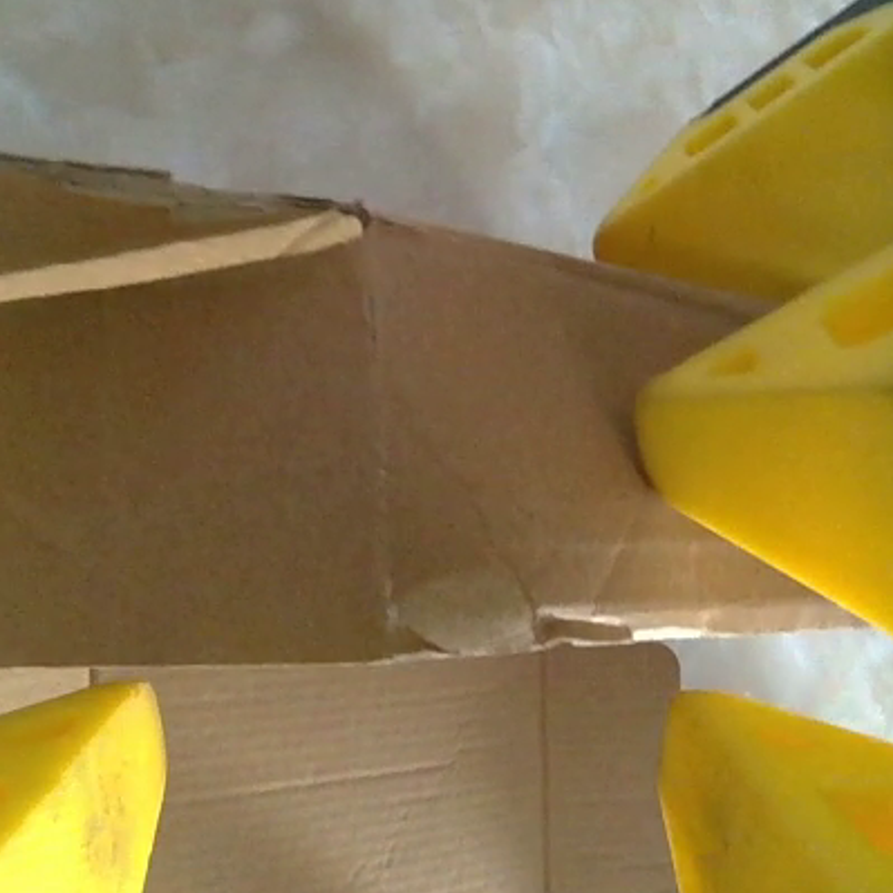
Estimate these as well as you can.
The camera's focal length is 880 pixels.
[INFO] range to the cardboard at (x=399, y=800) from gripper tips (centimeters): 18.0
